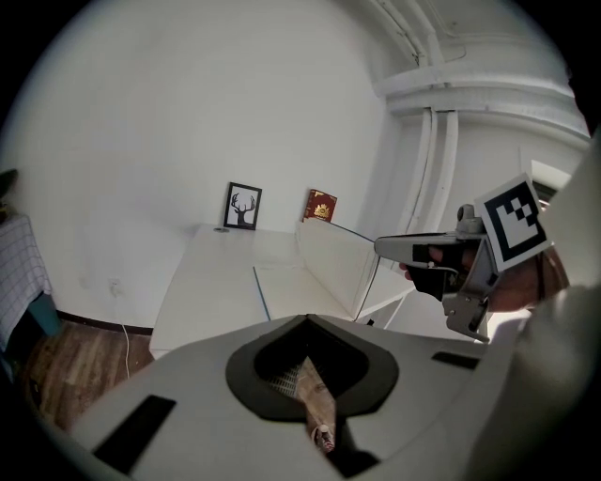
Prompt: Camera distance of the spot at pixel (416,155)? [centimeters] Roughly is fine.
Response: Roughly 88 cm.

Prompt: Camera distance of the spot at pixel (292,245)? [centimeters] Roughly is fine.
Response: Roughly 58 cm.

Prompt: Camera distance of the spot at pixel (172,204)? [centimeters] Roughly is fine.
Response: Roughly 46 cm.

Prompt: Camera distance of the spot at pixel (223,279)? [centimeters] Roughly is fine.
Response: Roughly 26 cm.

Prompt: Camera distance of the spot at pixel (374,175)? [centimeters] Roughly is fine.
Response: Roughly 96 cm.

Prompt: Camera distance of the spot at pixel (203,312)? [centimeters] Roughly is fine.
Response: Roughly 17 cm.

